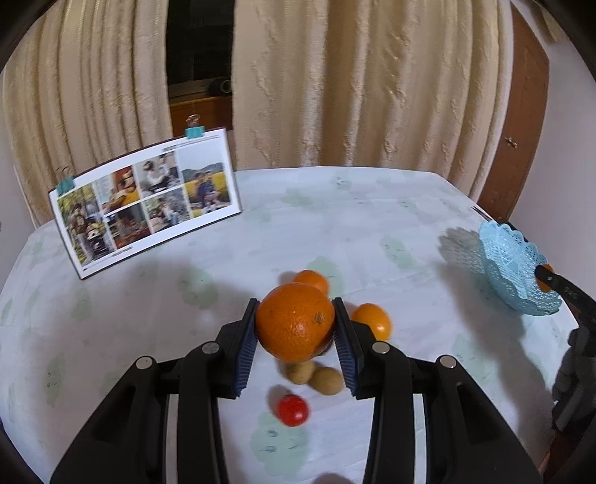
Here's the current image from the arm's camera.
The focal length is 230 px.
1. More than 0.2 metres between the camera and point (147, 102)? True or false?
True
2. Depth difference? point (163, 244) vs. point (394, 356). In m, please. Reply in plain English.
The depth of point (163, 244) exceeds that of point (394, 356) by 0.236 metres.
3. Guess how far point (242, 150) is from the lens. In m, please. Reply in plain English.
The range from the camera to point (242, 150) is 0.592 metres.
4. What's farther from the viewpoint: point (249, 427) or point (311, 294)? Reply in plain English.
Of point (249, 427) and point (311, 294), the more distant from the viewpoint is point (249, 427).
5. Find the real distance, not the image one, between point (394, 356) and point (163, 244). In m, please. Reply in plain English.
The distance from point (394, 356) to point (163, 244) is 0.334 metres.
